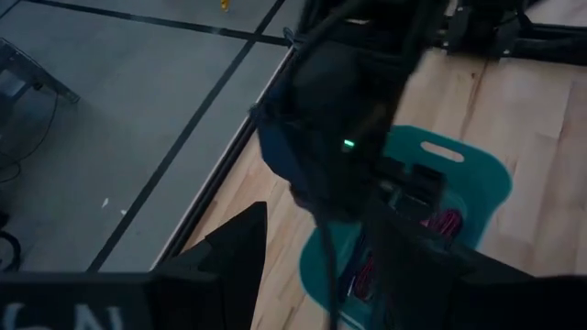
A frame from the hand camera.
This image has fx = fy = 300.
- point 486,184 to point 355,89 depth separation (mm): 231
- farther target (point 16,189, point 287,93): point 16,189
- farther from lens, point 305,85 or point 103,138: point 103,138
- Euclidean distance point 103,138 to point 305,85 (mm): 2382
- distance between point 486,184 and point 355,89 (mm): 328
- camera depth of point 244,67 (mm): 2039
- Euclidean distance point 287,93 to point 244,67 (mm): 2027
